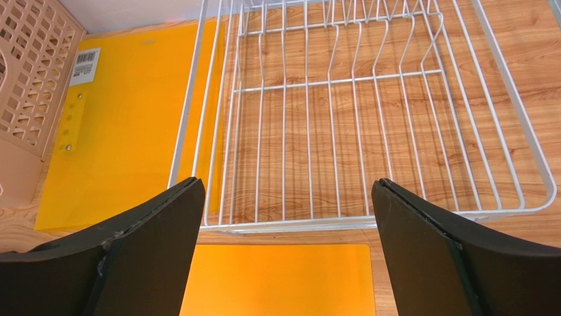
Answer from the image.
Q: From the camera, how far is the surface at column 451, row 176, in centimetres?
A: 35.6 centimeters or so.
Q: From the camera, how far is the surface at column 457, row 159, in centimetres?
A: 36.4 centimeters or so.
Q: From the camera, how far is the surface at column 167, row 56, in centimetres?
A: 50.6 centimeters or so.
Q: From the camera, how far is the surface at column 239, row 61, in centimetres?
A: 48.3 centimeters or so.
Q: From the camera, how far is the surface at column 499, row 212, in centimetres?
A: 29.8 centimeters or so.
Q: From the camera, how far is the surface at column 265, row 63, in centimetres?
A: 47.3 centimeters or so.
